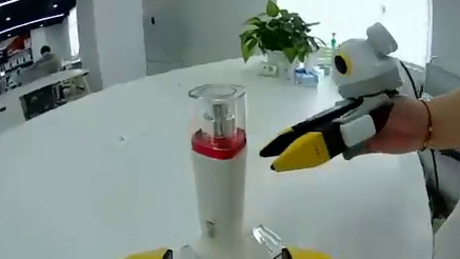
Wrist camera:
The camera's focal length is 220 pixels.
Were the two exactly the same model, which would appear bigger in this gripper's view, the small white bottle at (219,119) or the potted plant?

the small white bottle

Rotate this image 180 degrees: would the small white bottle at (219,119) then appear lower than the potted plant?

no

